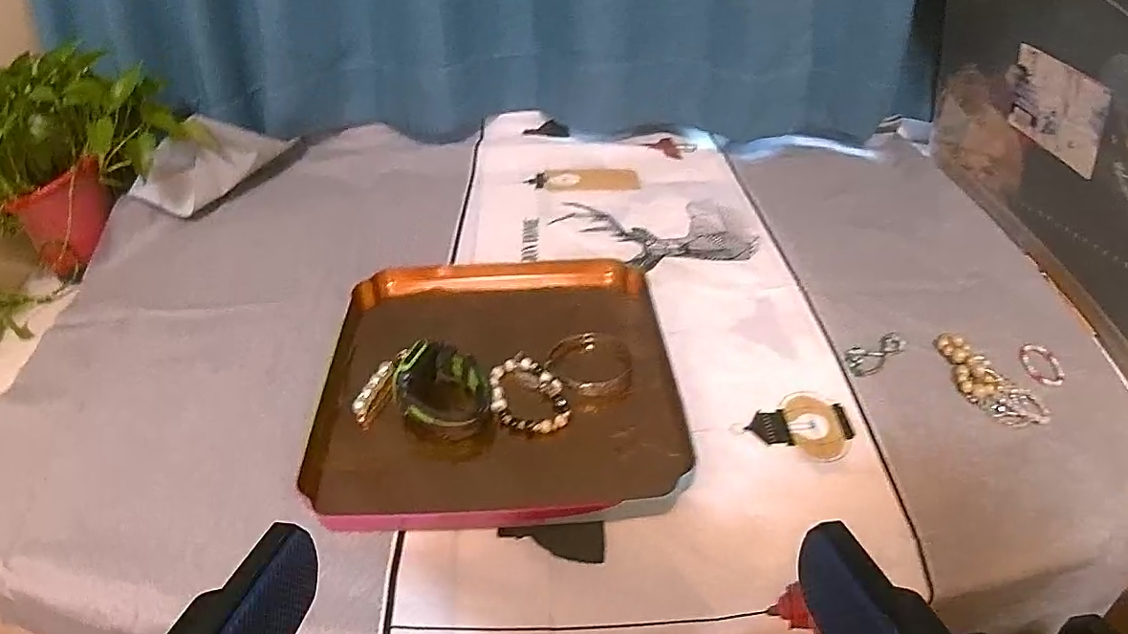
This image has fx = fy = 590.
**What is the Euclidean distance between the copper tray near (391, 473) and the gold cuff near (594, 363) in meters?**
It's about 0.171 meters.

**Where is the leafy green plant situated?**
The leafy green plant is in a red pot.

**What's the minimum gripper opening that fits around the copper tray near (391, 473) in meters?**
My estimate is 0.263 meters.

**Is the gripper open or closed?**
The gripper is open.

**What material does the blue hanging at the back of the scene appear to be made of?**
The blue hanging appears to be made of fabric.

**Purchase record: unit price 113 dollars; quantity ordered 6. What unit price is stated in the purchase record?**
The stated unit price is 113 dollars.

